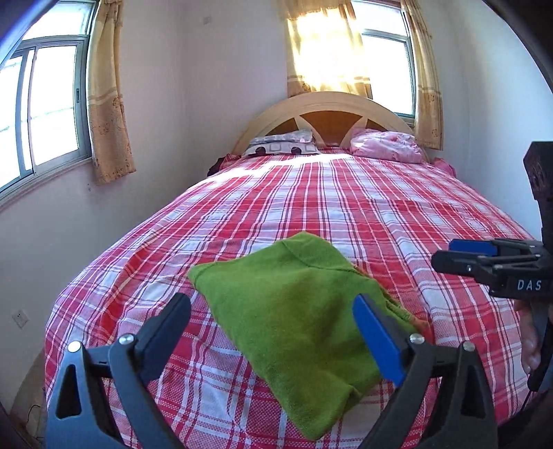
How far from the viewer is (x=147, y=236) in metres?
0.498

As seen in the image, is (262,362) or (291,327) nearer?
(262,362)

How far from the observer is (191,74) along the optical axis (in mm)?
1619

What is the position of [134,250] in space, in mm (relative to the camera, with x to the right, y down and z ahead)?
(-320, 38, 427)

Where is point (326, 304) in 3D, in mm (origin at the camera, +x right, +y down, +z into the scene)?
(64, 79, 223)

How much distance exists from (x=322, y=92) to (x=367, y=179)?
3.952 feet

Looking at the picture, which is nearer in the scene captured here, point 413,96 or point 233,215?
point 233,215

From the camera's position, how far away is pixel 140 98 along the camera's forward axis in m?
1.183

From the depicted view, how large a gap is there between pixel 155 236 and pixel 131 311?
0.882 feet

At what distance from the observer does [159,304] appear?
0.296m

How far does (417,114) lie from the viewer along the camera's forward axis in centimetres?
134.1

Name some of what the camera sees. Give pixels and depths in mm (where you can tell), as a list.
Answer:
- window [41, 110]
- small green knitted garment [294, 311]: 210 mm
- red plaid bed [345, 200]: 612 mm
- wooden headboard [328, 110]: 1567 mm
- grey patterned pillow [283, 145]: 1520 mm

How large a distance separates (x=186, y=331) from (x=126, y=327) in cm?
11.0

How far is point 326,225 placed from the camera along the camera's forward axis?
49.3 centimetres

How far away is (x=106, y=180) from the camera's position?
0.986 m

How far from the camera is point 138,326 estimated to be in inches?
10.00

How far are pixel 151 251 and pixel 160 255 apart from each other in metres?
0.039

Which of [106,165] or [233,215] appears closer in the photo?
[233,215]
